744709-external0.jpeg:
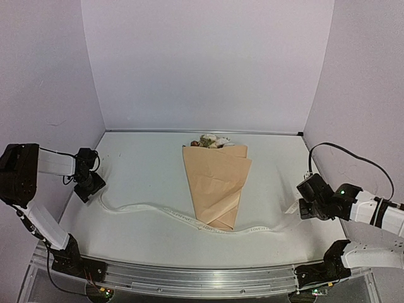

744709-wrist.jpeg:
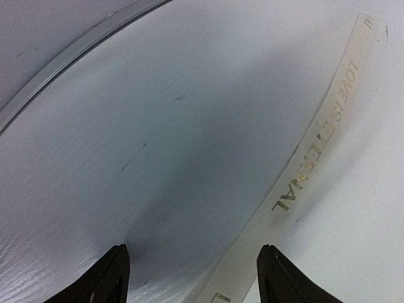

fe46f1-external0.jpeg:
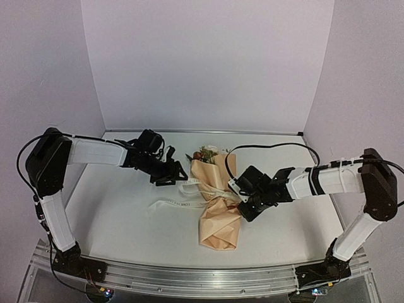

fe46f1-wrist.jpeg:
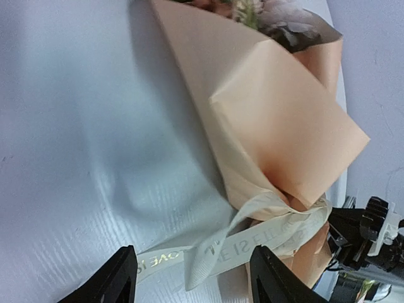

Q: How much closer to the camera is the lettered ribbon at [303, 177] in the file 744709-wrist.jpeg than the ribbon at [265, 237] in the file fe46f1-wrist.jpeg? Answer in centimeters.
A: 6.5 cm
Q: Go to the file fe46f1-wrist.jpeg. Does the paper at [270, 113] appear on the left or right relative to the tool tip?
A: right
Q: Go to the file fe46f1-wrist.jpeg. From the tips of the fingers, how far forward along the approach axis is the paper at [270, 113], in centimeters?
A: roughly 6.2 cm
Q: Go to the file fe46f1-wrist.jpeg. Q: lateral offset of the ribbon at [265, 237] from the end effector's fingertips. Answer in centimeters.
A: right 6.1 cm
